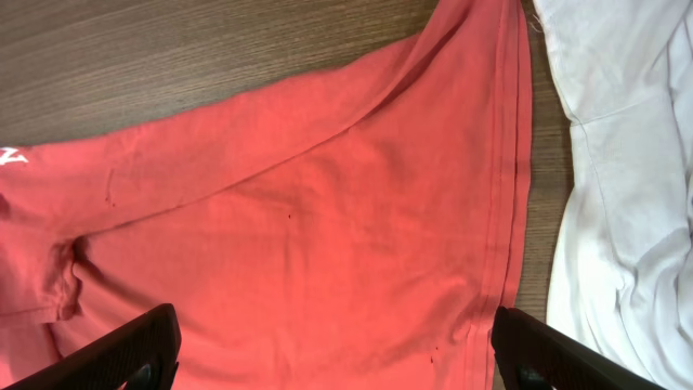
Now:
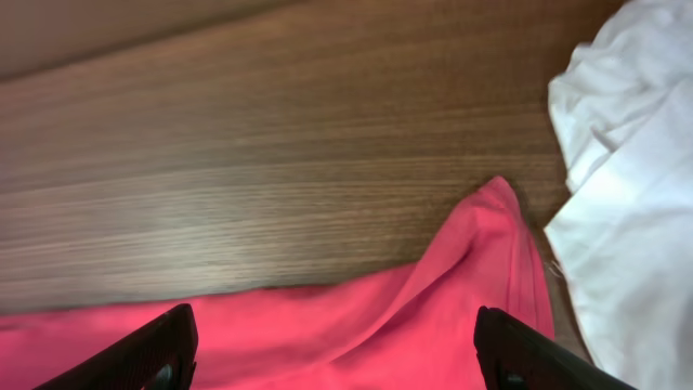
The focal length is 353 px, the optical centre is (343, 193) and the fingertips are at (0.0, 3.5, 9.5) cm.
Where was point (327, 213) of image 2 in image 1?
[342, 4]
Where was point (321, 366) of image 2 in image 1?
[347, 128]
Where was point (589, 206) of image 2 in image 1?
out of view
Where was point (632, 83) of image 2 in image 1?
out of view
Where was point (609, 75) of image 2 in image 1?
out of view
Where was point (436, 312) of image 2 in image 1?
[439, 68]
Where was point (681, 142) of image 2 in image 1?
out of view
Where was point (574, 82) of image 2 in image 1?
out of view
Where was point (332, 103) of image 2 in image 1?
out of view
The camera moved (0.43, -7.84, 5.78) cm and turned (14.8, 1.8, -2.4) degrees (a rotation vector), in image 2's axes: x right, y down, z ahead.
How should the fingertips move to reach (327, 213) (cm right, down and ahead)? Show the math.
Match in image 1: (342, 4)
Lens distortion: small
Corrected for the turn = (342, 4) rotated by (-14.8, -1.8, 2.4) degrees = (337, 109)
Disparity in y = 109 - 213 = -104 px
Pixels from centre = 109 - 193 = -84 px
Depth = (focal length * move down - pixels from centre * move ahead) / disparity = (353 * (-7.84) - (-84) * 5.78) / (-104) = (-2767.52 - (-485.52)) / (-104) = -2282 / (-104) = 21.9 cm
Right of the camera = (x - centre x) * depth / focal length = (327 - 343) * 21.9 / 353 = -1.0 cm
Down from the camera = (y - centre y) * depth / focal length = (213 - 193) * 21.9 / 353 = 1.2 cm
Offset = (right, down, depth) - fingertips = (-1.0, 1.2, 21.9) - (0.0, 3.5, 9.5) = (-1.0, -2.3, 12.4) cm
Between the fingers? no
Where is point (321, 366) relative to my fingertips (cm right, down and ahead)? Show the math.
Match in image 1: (347, 128)
Lens distortion: small
Corrected for the turn = (347, 128) rotated by (-14.8, -1.8, 2.4) degrees = (337, 220)
Disparity in y = 220 - 366 = -146 px
Pixels from centre = 220 - 193 = 27 px
Depth = (focal length * move down - pixels from centre * move ahead) / disparity = (353 * (-7.84) - 27 * 5.78) / (-146) = (-2767.52 - 156.06) / (-146) = -2923.58 / (-146) = 20.0 cm
Right of the camera = (x - centre x) * depth / focal length = (321 - 343) * 20.0 / 353 = -1.2 cm
Down from the camera = (y - centre y) * depth / focal length = (366 - 193) * 20.0 / 353 = 9.8 cm
Offset = (right, down, depth) - fingertips = (-1.2, 9.8, 20.0) - (0.0, 3.5, 9.5) = (-1.2, 6.3, 10.5) cm
Between the fingers? no
